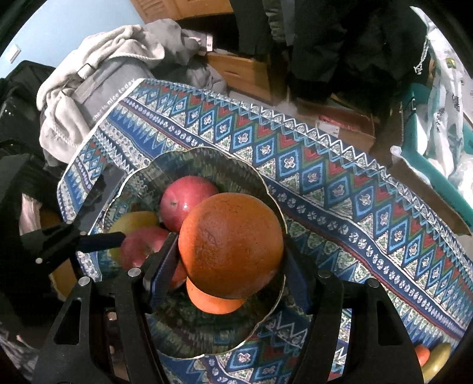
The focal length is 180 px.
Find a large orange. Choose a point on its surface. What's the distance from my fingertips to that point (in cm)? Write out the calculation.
Where the fingertips would meet: at (230, 241), depth ≈ 12.9 cm
Large orange: at (230, 237), depth ≈ 8.7 cm
Forward = object depth - fingertip depth = 8.7 - 12.9 = -4.2 cm
Right of the fingertips ≈ 0.0 cm
Down from the fingertips ≈ -1.4 cm
Straight-line distance = √(forward² + right² + down²) = √((-4.2)² + 0.0² + (-1.4)²) = 4.4 cm
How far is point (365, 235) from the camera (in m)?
0.14
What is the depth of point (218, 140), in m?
0.26
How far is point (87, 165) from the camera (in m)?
0.34
